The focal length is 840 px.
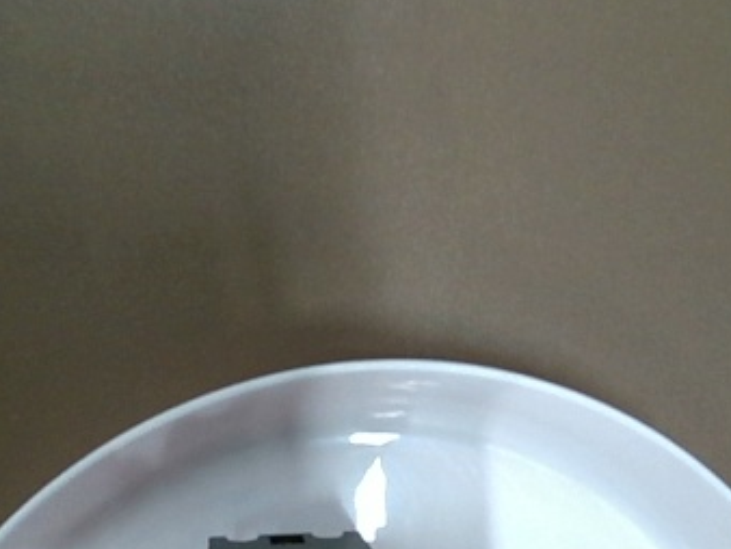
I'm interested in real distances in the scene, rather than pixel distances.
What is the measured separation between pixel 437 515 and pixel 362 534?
0.014 m

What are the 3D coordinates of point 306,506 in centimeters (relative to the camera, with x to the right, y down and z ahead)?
(-1.1, 4.2, 14.7)

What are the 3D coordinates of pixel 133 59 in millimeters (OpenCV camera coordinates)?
(-42, -39, 156)

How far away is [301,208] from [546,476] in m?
0.068

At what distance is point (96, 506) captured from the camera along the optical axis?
139 mm

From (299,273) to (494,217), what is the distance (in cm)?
3.9

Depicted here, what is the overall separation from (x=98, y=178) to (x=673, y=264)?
11.2cm

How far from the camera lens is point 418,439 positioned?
5.87 inches

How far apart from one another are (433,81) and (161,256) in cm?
6.1

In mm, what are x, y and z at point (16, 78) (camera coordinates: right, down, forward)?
(-63, -35, 153)

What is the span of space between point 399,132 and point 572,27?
0.133 feet

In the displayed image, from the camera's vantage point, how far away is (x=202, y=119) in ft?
0.516

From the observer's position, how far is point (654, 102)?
0.171 m

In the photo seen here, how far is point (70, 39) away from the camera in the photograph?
155mm

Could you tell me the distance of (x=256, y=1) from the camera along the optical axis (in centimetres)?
16.0

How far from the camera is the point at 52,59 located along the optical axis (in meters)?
0.154

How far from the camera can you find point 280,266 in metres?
0.157

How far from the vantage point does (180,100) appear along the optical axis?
157mm
